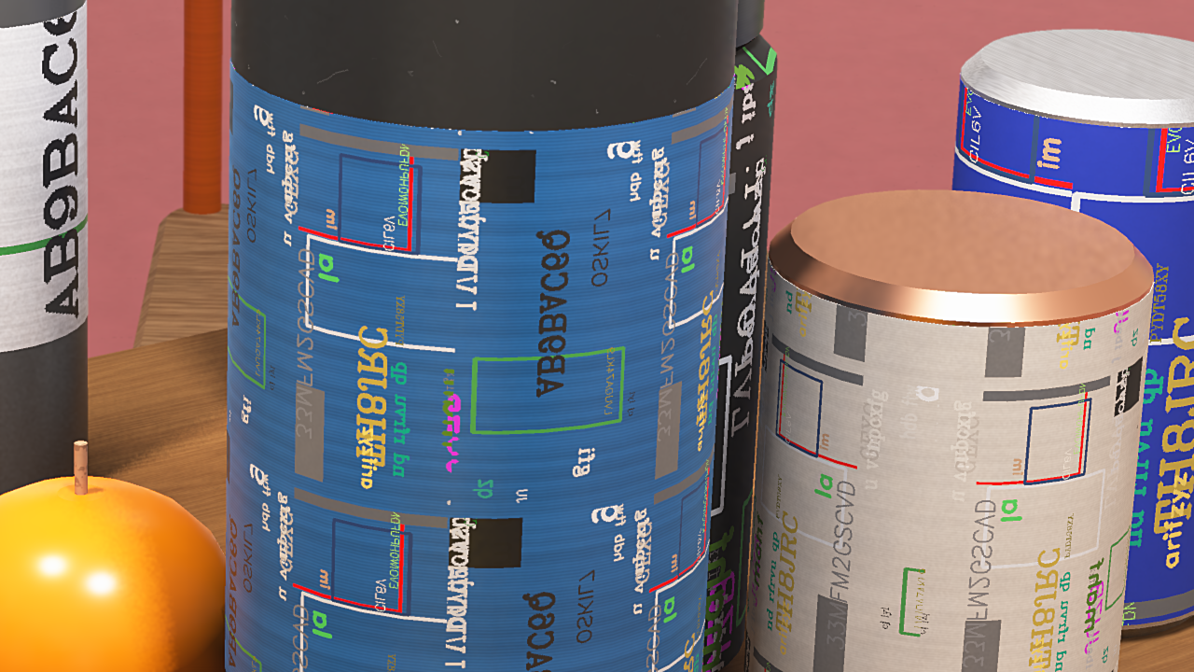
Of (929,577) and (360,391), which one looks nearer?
(360,391)

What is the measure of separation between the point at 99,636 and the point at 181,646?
0.017 meters

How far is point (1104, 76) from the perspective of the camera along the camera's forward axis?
0.790 meters

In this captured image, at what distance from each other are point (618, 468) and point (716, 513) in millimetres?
122

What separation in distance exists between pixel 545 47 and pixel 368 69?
0.029 m

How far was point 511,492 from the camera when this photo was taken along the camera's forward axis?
0.633 m

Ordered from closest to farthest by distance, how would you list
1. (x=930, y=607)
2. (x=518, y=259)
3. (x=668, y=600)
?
1. (x=518, y=259)
2. (x=668, y=600)
3. (x=930, y=607)

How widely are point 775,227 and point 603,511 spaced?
364.7cm

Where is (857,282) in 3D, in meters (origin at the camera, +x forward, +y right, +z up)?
(0.692, 0.048, 0.010)

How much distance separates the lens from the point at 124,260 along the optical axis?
13.338 feet

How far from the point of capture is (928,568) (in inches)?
27.52

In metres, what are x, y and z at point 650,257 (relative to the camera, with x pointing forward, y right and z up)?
(0.631, 0.009, 0.013)

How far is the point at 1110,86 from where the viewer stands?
78.2 centimetres

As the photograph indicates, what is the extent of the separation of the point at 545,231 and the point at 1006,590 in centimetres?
13.6

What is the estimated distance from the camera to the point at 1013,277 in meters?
0.695

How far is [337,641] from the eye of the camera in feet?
2.122

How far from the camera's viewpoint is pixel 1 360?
84.2cm

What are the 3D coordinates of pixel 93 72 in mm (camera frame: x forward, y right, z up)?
(4791, -647, 339)

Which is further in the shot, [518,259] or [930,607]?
[930,607]

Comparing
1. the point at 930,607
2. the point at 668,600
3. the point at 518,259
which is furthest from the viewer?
the point at 930,607

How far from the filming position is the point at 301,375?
2.087 ft

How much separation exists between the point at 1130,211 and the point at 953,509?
110 millimetres

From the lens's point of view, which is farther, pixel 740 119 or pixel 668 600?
pixel 740 119
